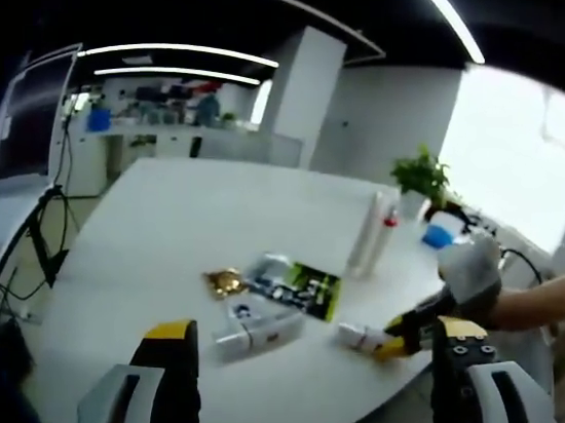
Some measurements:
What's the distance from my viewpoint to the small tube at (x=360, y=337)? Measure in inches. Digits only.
9.6

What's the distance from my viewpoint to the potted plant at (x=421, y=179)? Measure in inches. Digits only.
36.3

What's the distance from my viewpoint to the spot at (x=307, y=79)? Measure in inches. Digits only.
98.6

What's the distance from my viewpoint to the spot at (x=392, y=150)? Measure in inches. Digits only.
99.4

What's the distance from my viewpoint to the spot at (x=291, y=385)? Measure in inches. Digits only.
7.4

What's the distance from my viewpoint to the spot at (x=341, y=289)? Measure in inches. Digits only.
14.6

